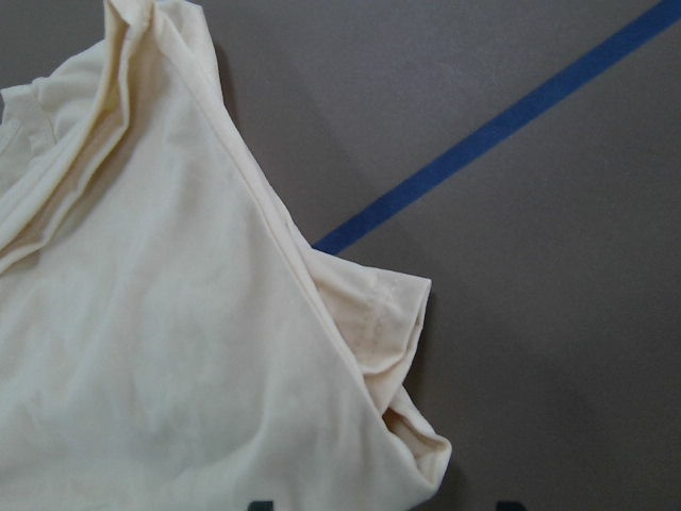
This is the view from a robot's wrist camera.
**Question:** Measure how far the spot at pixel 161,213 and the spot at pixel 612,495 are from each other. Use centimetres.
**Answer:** 21.0 centimetres.

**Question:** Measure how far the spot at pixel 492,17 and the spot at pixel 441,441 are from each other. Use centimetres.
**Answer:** 17.0 centimetres.

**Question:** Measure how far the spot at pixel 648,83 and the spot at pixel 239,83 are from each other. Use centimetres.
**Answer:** 17.8 centimetres.

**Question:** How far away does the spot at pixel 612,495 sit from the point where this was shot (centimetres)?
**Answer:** 16.0 centimetres.

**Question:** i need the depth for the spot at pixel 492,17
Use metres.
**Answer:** 0.205 metres.

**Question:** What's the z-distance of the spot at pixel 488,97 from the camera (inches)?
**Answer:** 7.8 inches.

